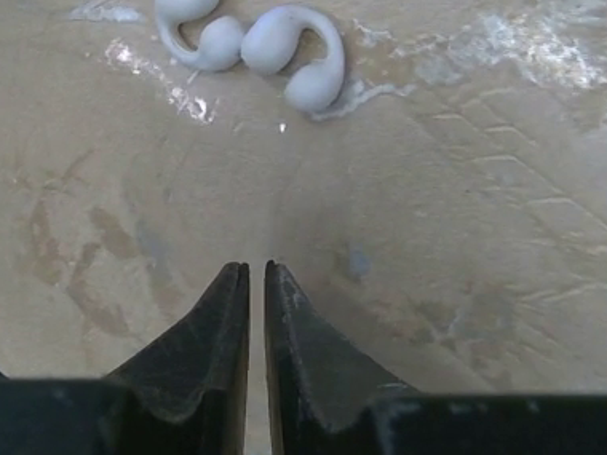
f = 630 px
**Question:** I want to know how far point (400,63) is from the camera. In centimeters, please. Return JSON.
**Answer:** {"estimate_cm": 15.9}

**Question:** I want to know how far point (123,336) is from the camera. In centimeters, please. Return JSON.
**Answer:** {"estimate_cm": 19.1}

**Question:** I want to know how far point (406,331) is from the camera. In centimeters, please. Return JSON.
**Answer:** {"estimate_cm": 16.9}

**Question:** I want to know how far point (409,26) is from the camera. In centimeters, please. Return JSON.
**Answer:** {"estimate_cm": 15.7}

**Question:** I want to know how far point (433,227) is from the camera. In centimeters, please. Return JSON.
**Answer:** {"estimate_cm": 16.3}

